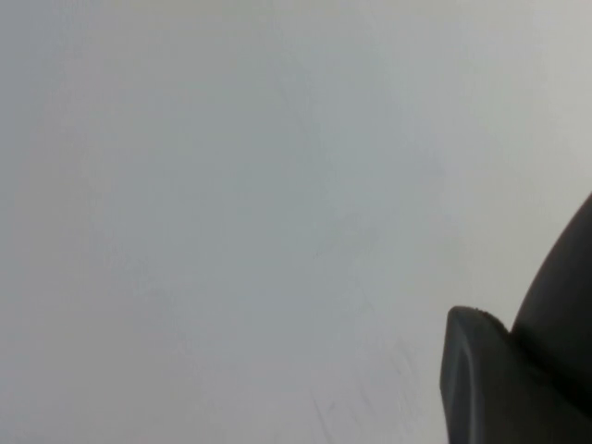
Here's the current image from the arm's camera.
For point (379, 118) versus point (104, 15), the deeper object is point (379, 118).
For point (236, 141) versus point (524, 208), the deeper object is point (524, 208).
For point (524, 383) versus point (154, 222), the deeper object is point (154, 222).
Relative to the camera, point (286, 206) sits at a depth of 39.5 cm.
From point (236, 141) to point (154, 222) it is 7.6 cm.
distance from point (524, 383) to point (286, 206) is roughly 31.3 cm
Measured in 3D, the distance from point (524, 208) to point (379, 118) is 14.3 cm.
